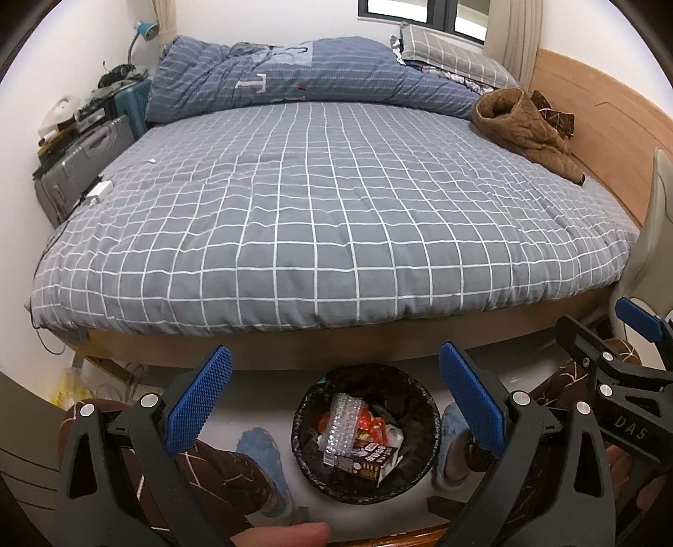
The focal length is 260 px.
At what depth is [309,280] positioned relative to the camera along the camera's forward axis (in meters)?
0.302

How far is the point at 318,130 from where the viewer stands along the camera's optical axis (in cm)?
63.6

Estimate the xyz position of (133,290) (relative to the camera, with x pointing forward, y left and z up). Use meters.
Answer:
(0.277, 0.276, -0.019)

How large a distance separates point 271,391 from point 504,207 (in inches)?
29.51

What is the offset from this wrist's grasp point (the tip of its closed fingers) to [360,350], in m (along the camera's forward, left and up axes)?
(0.304, -0.045, -0.093)

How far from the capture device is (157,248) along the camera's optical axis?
307mm

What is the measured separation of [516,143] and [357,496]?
3.562 feet

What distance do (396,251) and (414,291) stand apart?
5.6cm

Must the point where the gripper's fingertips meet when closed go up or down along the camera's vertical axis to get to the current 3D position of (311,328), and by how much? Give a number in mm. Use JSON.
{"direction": "down", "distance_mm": 30}

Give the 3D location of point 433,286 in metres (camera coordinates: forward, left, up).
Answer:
(0.311, -0.125, -0.012)

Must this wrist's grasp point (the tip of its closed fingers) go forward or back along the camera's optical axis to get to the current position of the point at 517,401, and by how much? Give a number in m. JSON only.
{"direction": "back", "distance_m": 0.068}

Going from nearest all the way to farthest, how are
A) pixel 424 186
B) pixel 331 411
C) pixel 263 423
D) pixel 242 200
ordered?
pixel 242 200 < pixel 424 186 < pixel 331 411 < pixel 263 423

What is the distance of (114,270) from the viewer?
28.1 centimetres

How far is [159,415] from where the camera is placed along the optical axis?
0.061 m

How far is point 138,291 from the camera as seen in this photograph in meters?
0.278

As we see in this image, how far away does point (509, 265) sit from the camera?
32.6 centimetres

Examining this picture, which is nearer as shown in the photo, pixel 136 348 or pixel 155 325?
pixel 155 325

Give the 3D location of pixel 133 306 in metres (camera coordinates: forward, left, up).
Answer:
(0.278, 0.281, -0.042)

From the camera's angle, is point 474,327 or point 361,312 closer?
point 361,312

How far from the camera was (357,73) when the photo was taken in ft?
2.579

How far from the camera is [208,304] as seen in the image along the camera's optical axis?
29.3 cm

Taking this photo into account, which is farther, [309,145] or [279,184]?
[309,145]

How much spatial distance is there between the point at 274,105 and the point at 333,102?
0.804 feet

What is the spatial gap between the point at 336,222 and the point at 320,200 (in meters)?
0.063

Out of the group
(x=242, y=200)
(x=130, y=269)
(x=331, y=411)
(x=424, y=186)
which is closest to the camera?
(x=130, y=269)

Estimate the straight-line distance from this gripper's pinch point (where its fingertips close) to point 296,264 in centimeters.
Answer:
18.7

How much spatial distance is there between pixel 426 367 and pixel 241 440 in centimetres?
57.3
